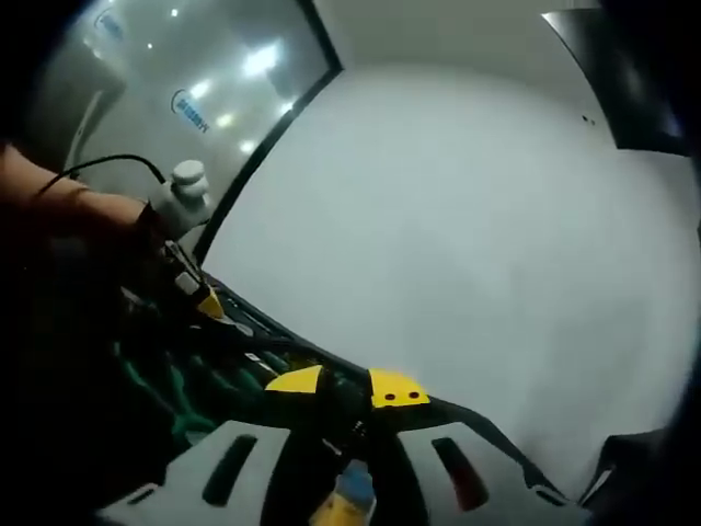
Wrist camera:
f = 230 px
Input: What depth would a depth sensor at the camera report for pixel 395,110 (cm)? A rough figure will do. Say it as you would aloud.
Output: Ninety centimetres.
Input: What distance separates pixel 395,110 from pixel 303,277 (cm)? A rough figure will do. Say it as you would aloud.
Output: Eighty-six centimetres.
Input: Estimate how far from the lens pixel 457,145 is. Give it in cm. A rough figure will do. Say it as you would aloud.
Output: Seventy-four centimetres.
